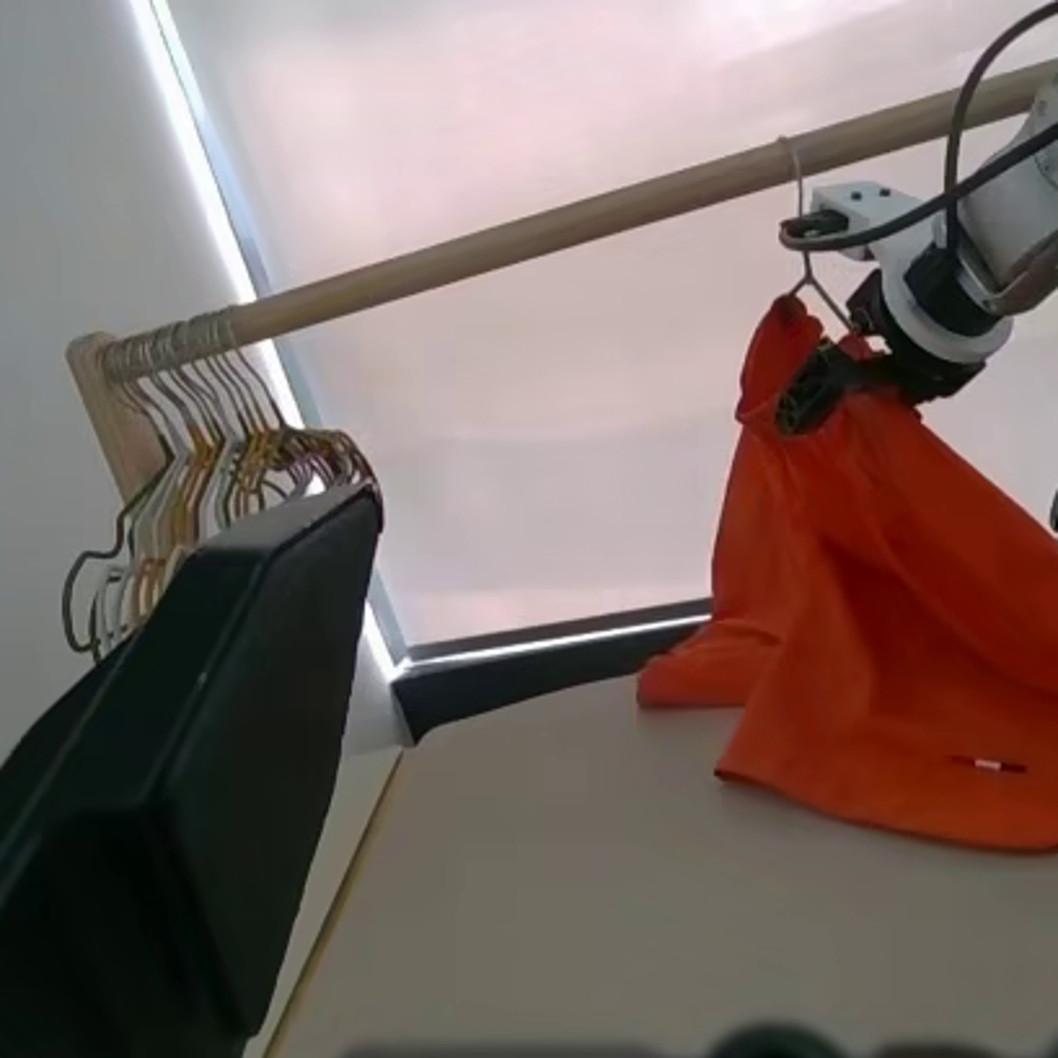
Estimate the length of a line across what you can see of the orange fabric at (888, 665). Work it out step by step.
Physical span ≈ 18.8 cm
Opposite edges: (774, 789), (1028, 516)
Span in the image = sqrt((1028 - 774)^2 + (789 - 516)^2) = 373 px
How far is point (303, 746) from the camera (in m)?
0.083
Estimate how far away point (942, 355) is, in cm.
50.3
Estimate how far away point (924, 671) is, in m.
0.549
